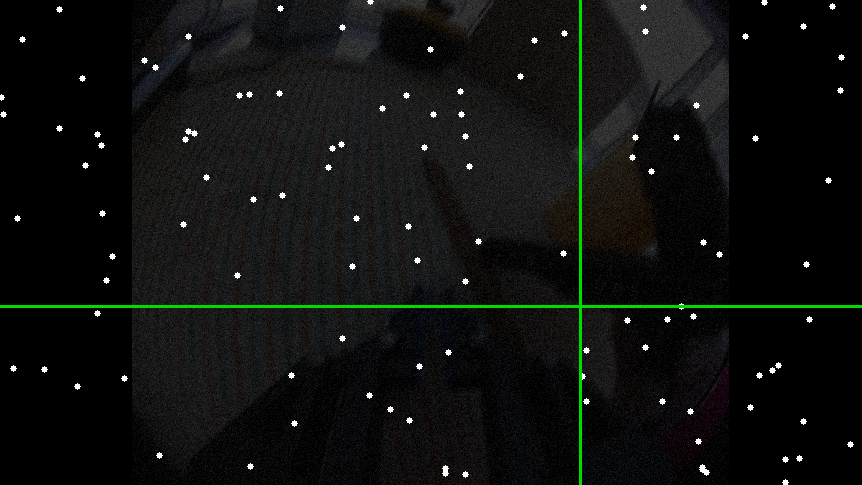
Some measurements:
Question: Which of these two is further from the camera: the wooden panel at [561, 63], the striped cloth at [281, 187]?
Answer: The wooden panel.

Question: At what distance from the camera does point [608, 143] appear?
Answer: 82.8 cm.

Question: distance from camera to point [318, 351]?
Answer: 6.6 cm.

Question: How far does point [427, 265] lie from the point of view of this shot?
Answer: 13.8 cm.

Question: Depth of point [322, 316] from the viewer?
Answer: 9.7 cm.

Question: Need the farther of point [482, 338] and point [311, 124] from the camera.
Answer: Point [311, 124].

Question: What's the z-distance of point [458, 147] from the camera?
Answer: 21.7 cm.

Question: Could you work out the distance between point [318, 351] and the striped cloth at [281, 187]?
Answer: 9.6 cm.

